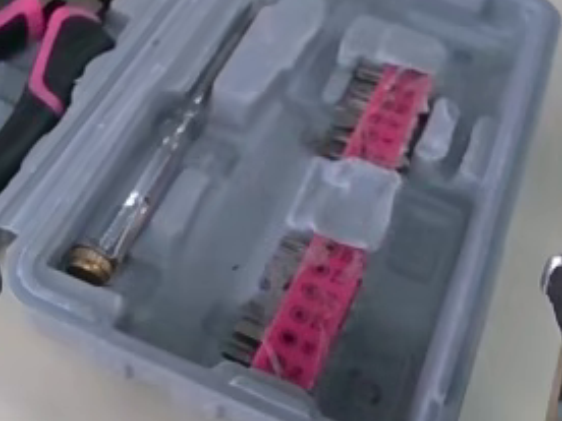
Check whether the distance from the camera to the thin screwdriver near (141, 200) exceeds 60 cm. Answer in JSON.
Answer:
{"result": false}
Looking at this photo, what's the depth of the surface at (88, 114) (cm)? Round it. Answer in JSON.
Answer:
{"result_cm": 24}
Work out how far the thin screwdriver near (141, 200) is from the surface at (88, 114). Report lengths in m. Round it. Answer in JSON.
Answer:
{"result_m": 0.03}
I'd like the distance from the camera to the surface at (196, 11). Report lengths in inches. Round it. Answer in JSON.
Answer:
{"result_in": 11}
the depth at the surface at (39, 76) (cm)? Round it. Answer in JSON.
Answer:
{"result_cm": 25}
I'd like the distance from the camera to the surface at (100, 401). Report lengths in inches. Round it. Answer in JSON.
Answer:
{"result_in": 8}
